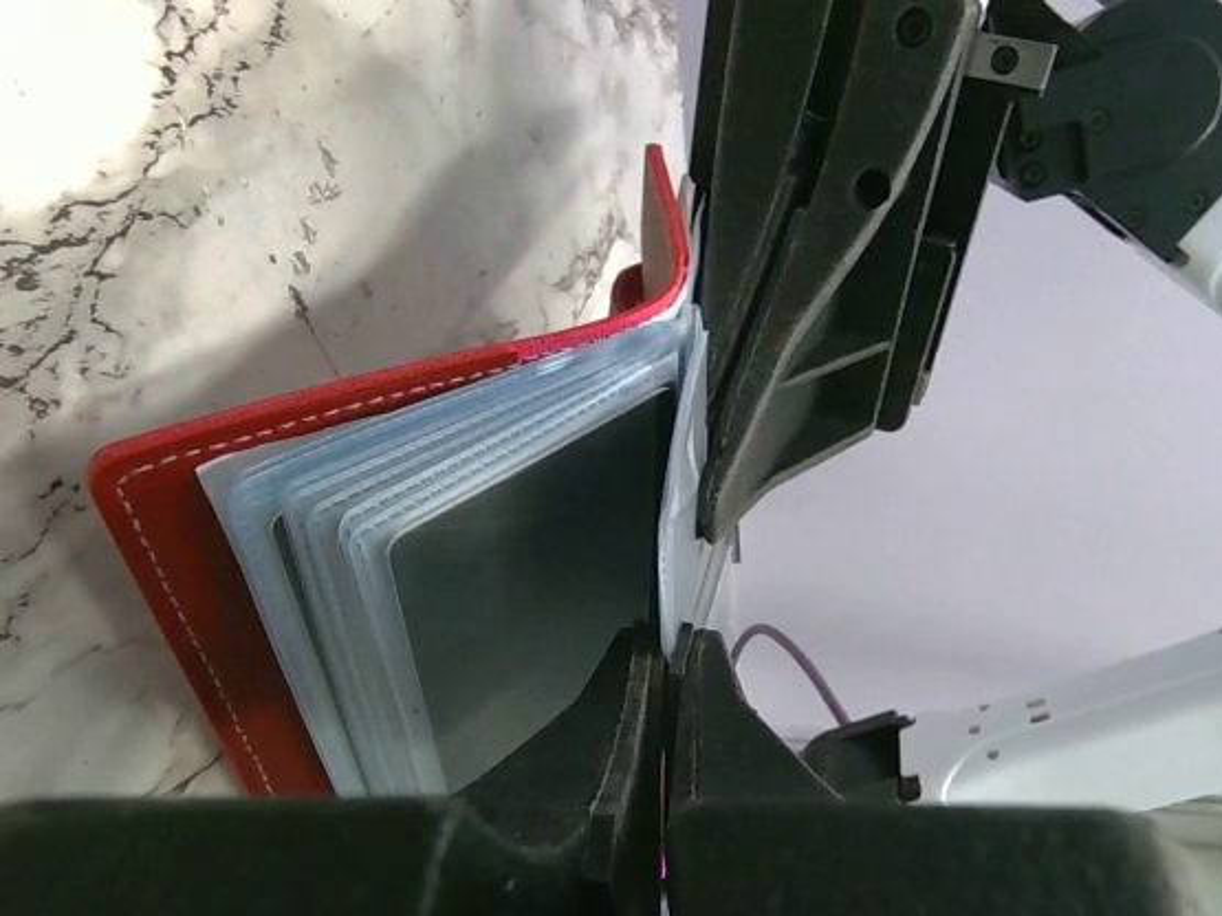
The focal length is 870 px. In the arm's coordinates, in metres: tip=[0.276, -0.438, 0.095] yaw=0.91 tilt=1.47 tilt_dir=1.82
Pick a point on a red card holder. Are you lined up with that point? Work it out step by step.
Red card holder: pixel (148, 496)
Spot straight below the gripper: (535, 646)
Error right in the image ≈ -0.052 m
Error up in the image ≈ 0.023 m
Image right, in the arm's axes = (cos(yaw), sin(yaw)) = (cos(0.91), sin(0.91)) = (0.614, 0.790)
Image up, in the arm's axes = (-sin(yaw), cos(yaw)) = (-0.790, 0.614)
Move = error right × image right + error up × image up = -0.052 × (0.614, 0.790) + 0.023 × (-0.790, 0.614) = (-0.050, -0.027) m
New position = tip + move = (0.276, -0.438) + (-0.050, -0.027) = (0.226, -0.465) m
Distance to move = √((-0.050)² + (-0.027)²) = 0.057 m
Lined up (within 0.02 m)? 0.057 ≥ 0.02, so no
